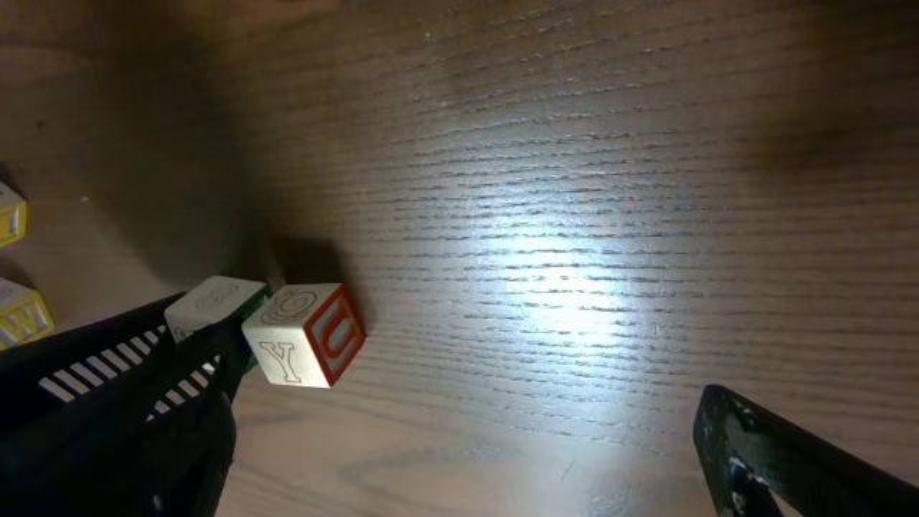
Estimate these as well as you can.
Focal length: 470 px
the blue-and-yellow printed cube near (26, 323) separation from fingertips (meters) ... 0.31
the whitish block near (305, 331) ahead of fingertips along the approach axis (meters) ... 0.06
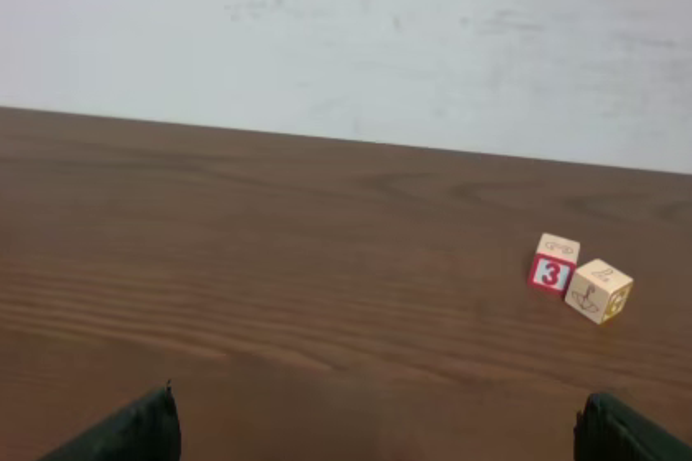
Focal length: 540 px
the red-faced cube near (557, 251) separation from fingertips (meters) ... 0.33
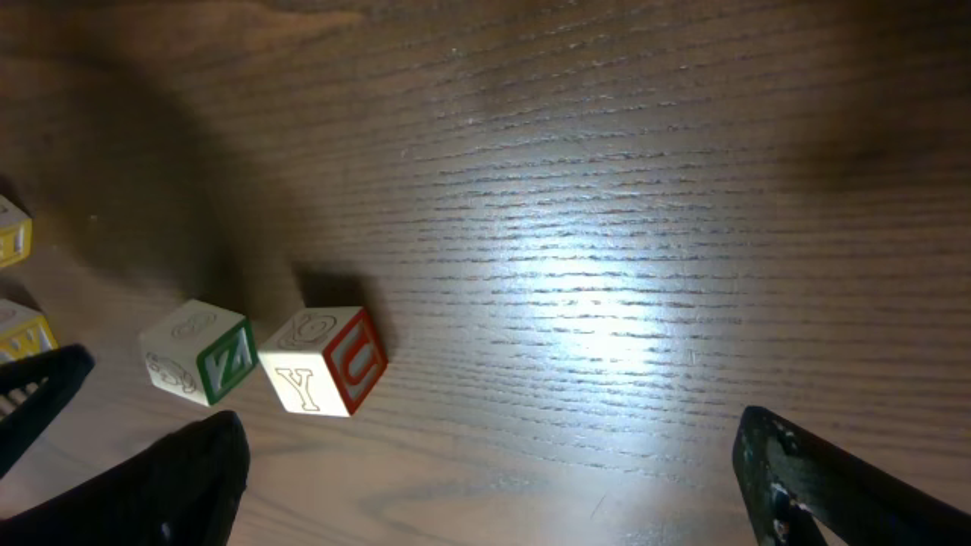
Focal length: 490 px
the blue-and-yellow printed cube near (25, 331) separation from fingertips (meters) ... 0.30
